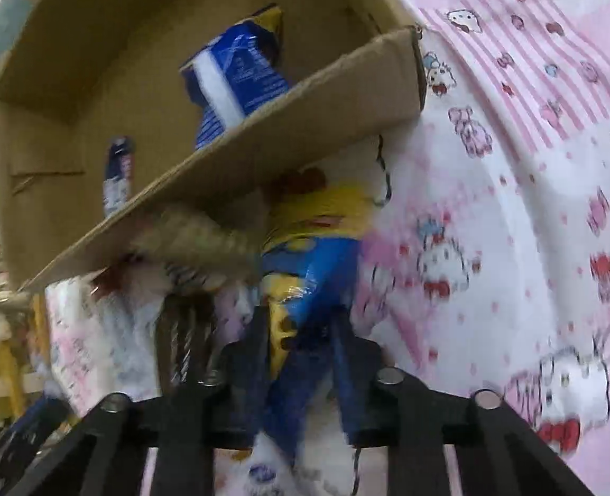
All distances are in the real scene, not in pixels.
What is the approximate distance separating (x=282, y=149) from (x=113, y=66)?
0.765ft

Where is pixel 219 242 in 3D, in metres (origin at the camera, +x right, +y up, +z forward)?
(-0.037, 0.002, 0.138)

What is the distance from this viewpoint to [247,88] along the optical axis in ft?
0.432

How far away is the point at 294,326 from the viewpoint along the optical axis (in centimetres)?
10.8

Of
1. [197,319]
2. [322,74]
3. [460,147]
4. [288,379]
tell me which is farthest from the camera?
[197,319]

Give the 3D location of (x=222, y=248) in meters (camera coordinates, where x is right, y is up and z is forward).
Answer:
(-0.036, 0.000, 0.139)

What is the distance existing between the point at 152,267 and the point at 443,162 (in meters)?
0.203

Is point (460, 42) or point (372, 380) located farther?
point (460, 42)

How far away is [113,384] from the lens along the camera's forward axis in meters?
0.242

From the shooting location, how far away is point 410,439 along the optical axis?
56mm

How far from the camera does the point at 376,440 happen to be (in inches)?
2.57

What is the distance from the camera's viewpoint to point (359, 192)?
0.156 meters

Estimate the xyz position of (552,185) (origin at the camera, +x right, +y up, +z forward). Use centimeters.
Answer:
(10.6, 2.5, 10.8)

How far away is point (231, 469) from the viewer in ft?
0.569

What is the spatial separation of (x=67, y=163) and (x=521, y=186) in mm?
343

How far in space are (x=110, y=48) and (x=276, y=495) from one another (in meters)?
0.349

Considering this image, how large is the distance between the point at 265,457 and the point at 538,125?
216 millimetres

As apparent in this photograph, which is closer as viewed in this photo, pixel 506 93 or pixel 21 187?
pixel 506 93

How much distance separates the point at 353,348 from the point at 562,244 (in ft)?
0.328

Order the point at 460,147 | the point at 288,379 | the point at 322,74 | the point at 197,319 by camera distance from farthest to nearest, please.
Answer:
the point at 197,319
the point at 460,147
the point at 288,379
the point at 322,74

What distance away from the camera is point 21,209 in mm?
188

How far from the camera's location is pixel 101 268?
22.7 centimetres

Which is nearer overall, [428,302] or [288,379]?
[288,379]
